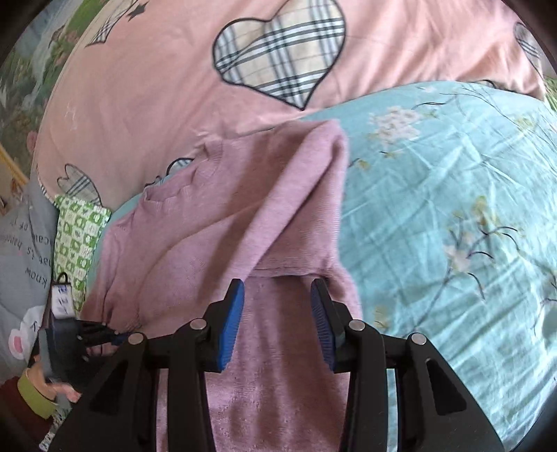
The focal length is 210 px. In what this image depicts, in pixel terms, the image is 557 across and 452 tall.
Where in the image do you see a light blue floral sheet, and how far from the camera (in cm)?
[452, 195], 14.4 cm

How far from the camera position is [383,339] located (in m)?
0.062

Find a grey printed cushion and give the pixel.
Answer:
[24,243]

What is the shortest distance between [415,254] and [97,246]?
657 millimetres

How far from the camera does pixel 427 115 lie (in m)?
0.184

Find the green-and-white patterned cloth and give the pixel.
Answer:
[77,236]

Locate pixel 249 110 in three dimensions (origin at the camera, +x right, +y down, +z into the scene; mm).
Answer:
(-40, -182, 284)

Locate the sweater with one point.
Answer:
(222,222)

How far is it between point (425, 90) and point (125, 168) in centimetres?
54.6

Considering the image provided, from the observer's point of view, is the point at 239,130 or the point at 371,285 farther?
the point at 239,130

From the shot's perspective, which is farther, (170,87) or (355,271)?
(170,87)

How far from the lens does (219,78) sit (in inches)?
9.36

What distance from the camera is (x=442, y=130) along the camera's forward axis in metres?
0.169

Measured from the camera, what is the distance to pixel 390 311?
14.1 cm

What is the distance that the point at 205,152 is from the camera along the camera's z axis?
31.4 centimetres

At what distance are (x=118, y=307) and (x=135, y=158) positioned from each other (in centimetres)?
27.4

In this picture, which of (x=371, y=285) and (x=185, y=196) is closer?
(x=371, y=285)

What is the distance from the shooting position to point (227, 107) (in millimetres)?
277

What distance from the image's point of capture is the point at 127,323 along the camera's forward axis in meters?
0.244

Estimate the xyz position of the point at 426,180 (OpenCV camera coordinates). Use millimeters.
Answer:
(144, -47, 162)

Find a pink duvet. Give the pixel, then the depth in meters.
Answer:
[146,101], 0.242 meters

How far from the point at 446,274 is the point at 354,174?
5.25 inches
